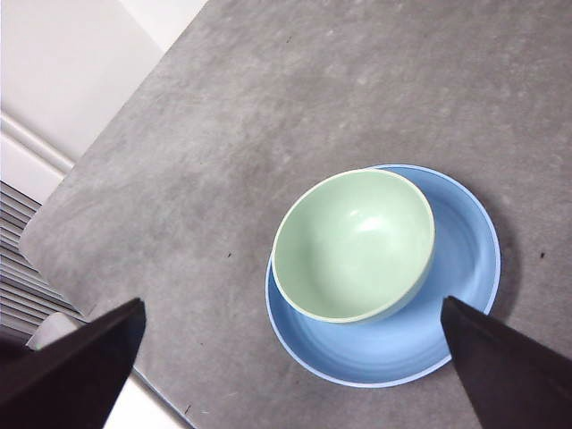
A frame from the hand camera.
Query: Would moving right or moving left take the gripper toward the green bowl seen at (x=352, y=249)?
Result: Right
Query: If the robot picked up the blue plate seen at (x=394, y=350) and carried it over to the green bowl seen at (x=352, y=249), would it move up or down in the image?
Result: Up
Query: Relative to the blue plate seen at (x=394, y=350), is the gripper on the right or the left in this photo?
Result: Left
